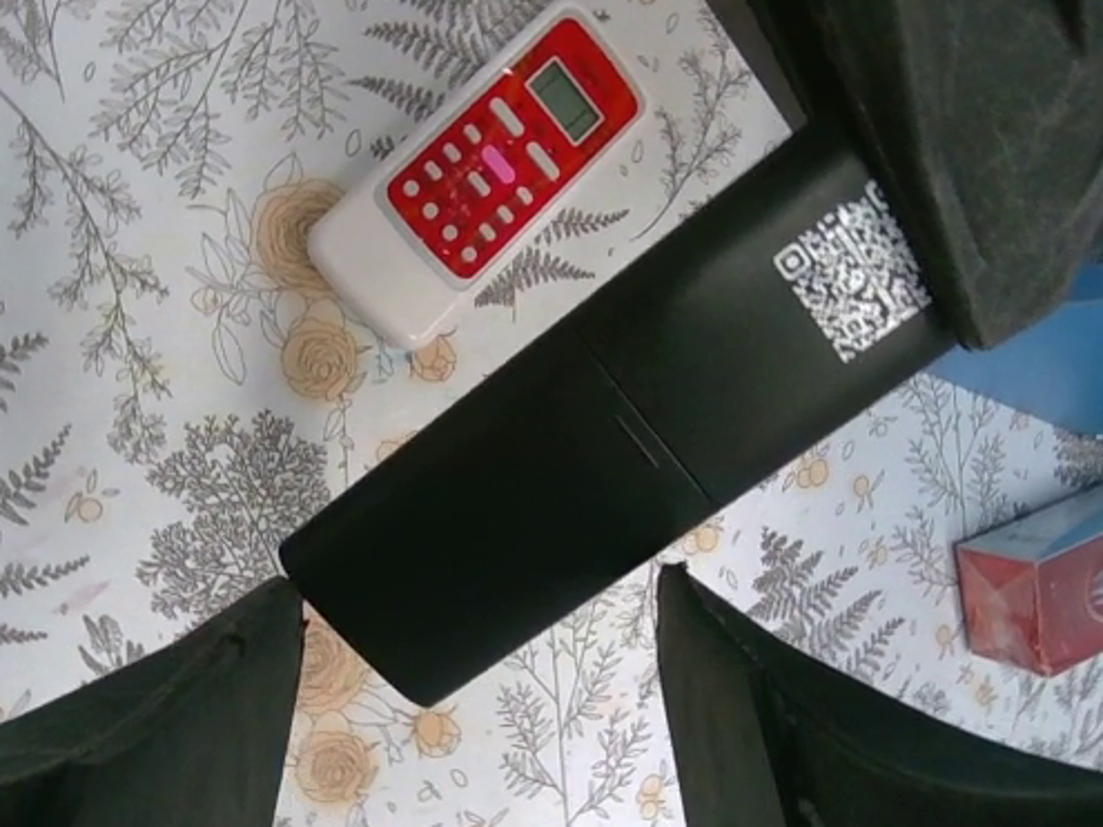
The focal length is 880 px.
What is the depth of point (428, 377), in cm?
31.5
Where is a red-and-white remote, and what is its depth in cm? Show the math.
Pixel: (415, 237)
Edge pixels: (352, 304), (607, 49)
Apparent span = √((607 − 352)² + (304 − 49)²) = 361 px
Physical span ≈ 12.8 cm
Depth = focal length × physical span / apparent span = 880 × 12.8 / 361 = 31.2 cm
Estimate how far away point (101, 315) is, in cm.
27.9
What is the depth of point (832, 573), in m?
0.380
